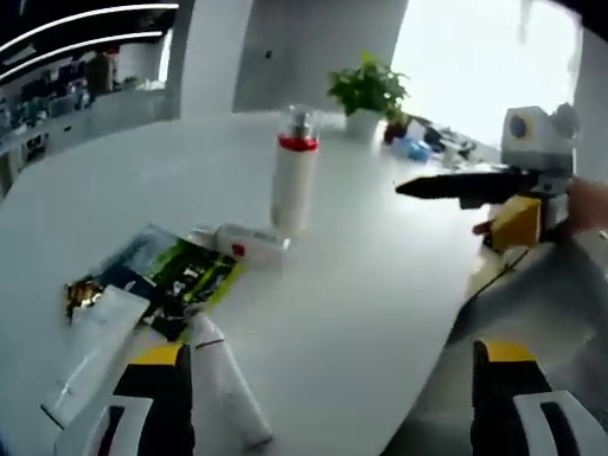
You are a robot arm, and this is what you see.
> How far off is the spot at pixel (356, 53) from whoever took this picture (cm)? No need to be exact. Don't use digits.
two hundred thirteen centimetres
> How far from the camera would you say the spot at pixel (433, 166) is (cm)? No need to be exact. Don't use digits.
eighty-four centimetres
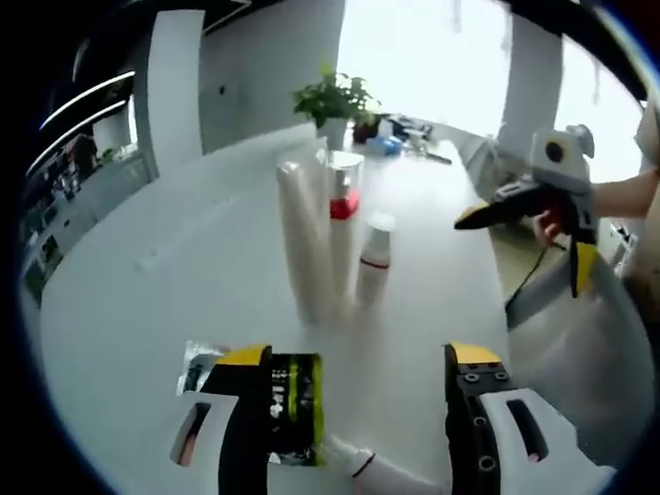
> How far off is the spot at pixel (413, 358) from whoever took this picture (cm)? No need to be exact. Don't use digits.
twenty-one centimetres
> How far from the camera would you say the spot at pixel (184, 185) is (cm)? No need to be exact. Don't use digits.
fifty-two centimetres
